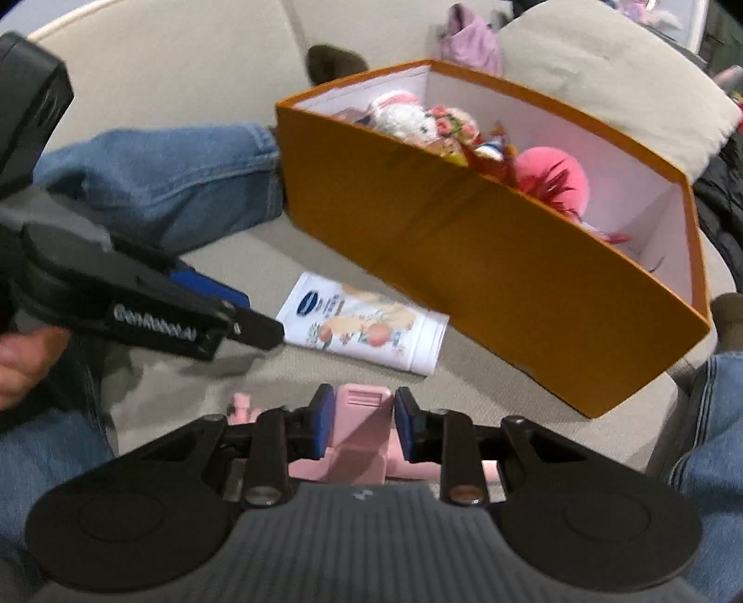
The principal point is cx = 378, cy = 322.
Relative to the camera, where is the pink round plush? Axes are x right, y down, z forward; units are centimetres.
(14.8, -13.6, 26.3)
Provide the 3D position vector of the white tube in the camera's frame, axes x right, y down, z forward, in centimetres.
(-3.2, 0.1, 22.9)
